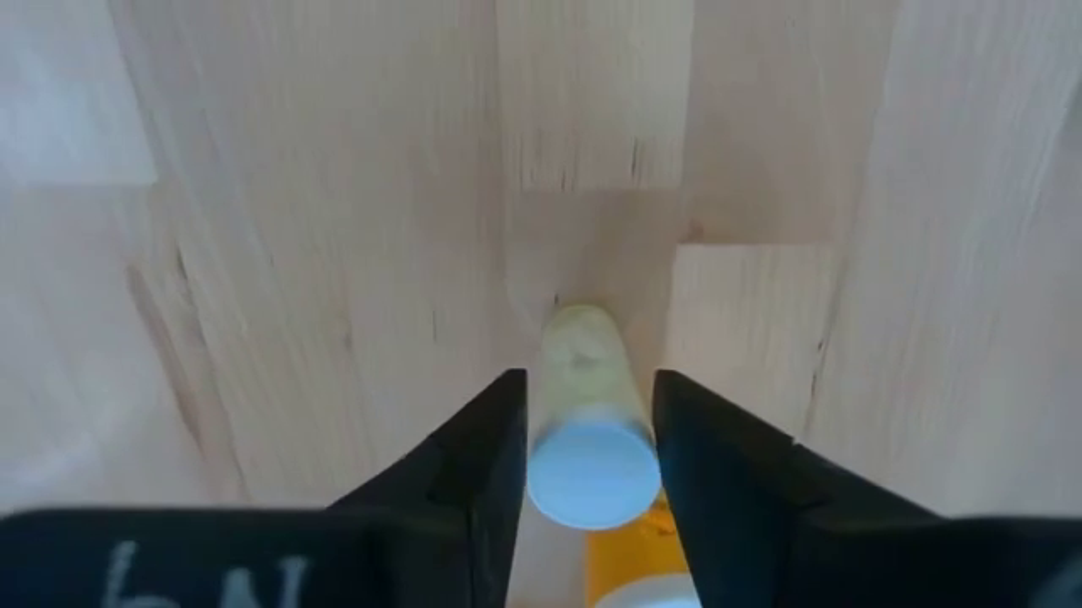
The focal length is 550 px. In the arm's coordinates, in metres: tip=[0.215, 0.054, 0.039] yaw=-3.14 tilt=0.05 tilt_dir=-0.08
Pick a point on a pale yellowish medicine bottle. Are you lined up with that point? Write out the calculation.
Pale yellowish medicine bottle: at (584, 362)
Where the gripper would land: (592, 389)
Offset right in the image ≈ -0.002 m
Offset up in the image ≈ -0.001 m
Image right, in the arm's axes = (cos(yaw), sin(yaw)) = (cos(-3.14), sin(-3.14)) = (-1.000, -0.002)
Image up, in the arm's axes = (-sin(yaw), cos(yaw)) = (0.002, -1.000)
Move = offset right * image right + offset up * image up = -0.002 * (-1.000, -0.002) + (-0.001) * (0.002, -1.000) = (0.002, 0.001) m
Target = tip + move = (0.215, 0.054) + (0.002, 0.001) = (0.217, 0.055) m
Length of the move = sqrt(0.002^2 + 0.001^2) = 0.002 m
Lined up (within 0.02 m)? 0.002 < 0.02, so yes
